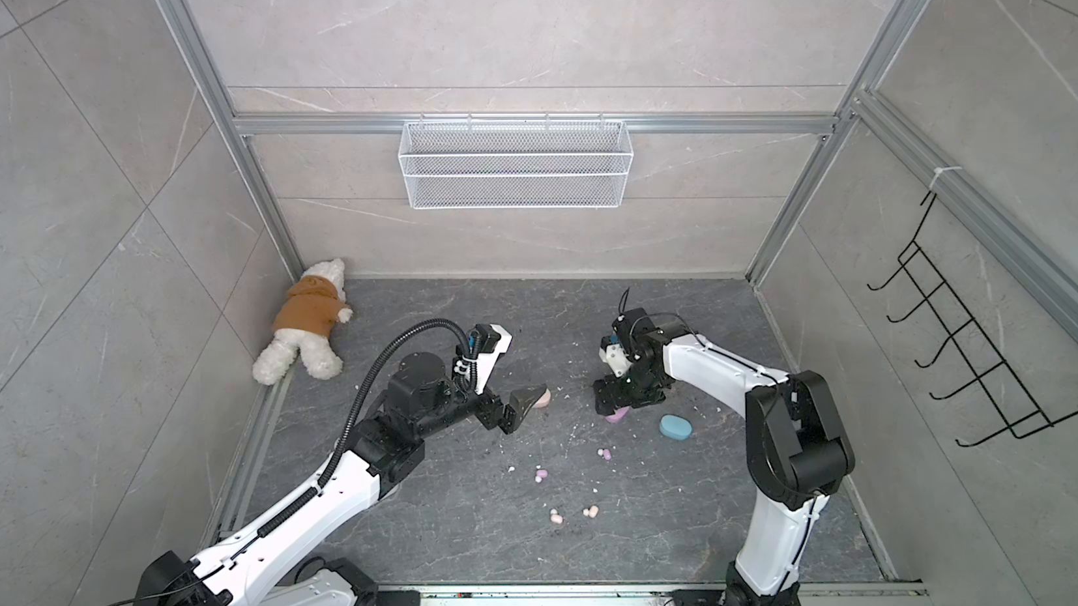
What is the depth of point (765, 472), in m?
0.534
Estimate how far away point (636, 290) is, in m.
1.217
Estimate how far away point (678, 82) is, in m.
0.891
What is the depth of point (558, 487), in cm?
88.5
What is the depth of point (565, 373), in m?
1.049
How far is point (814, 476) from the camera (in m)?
0.513
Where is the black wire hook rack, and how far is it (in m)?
(914, 259), 0.785 m
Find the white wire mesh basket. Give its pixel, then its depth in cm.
(600, 151), 94.1 cm
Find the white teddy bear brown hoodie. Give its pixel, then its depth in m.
(311, 308), 1.070 m
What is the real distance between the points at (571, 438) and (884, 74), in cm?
88.1
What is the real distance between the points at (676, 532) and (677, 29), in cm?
87.7
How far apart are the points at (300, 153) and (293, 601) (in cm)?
83.8
